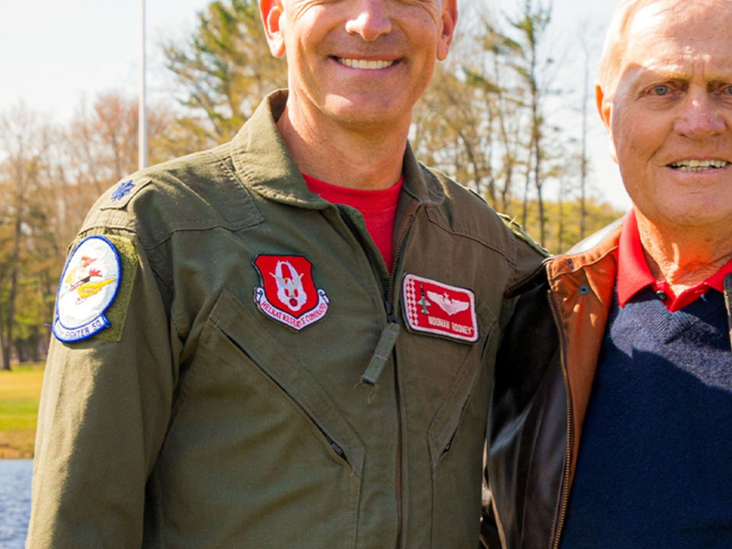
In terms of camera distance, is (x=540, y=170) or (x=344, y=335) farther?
(x=540, y=170)

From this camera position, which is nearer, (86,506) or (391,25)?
(86,506)

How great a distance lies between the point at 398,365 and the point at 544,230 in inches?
1446

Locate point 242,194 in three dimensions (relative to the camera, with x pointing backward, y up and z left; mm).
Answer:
(-2604, 206, 310)

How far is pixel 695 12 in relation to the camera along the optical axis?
248 cm

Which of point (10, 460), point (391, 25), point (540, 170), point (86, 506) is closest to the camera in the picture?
point (86, 506)

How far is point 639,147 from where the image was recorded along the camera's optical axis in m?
2.56

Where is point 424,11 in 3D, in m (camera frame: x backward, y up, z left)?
(-2.81, 0.75, -0.17)

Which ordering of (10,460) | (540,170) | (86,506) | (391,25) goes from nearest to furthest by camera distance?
(86,506) → (391,25) → (10,460) → (540,170)

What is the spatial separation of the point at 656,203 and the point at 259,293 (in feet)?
3.39

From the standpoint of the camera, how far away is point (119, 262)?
235cm

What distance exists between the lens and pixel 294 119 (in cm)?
284

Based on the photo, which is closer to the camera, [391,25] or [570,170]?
[391,25]

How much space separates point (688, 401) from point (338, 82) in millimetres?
1227

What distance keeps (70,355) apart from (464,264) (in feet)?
3.70

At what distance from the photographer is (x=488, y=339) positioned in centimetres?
288

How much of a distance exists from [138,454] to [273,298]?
47 cm

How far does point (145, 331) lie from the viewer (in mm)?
2349

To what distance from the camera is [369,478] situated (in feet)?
8.01

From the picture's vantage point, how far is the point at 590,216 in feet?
125

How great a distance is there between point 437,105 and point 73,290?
28.5 meters

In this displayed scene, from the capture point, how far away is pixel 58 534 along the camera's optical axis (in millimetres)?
2247

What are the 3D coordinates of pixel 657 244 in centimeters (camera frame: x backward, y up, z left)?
(-266, 8, -79)
